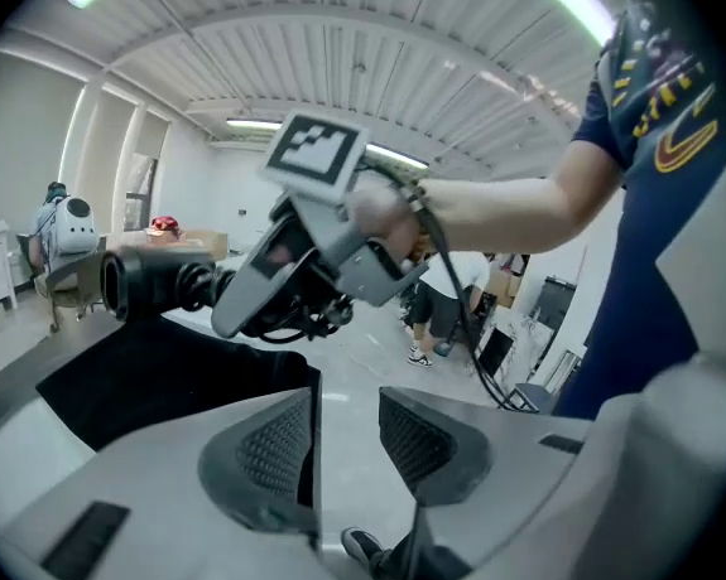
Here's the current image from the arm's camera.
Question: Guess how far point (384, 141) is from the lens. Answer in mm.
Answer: around 2997 millimeters

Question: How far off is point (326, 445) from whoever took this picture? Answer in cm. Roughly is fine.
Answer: around 83 centimeters

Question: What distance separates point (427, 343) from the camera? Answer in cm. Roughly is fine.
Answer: around 201 centimeters

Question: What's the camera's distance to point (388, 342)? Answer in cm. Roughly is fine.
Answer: around 217 centimeters

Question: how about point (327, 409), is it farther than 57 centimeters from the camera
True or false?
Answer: true

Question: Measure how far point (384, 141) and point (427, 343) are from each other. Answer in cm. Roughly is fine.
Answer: around 345 centimeters

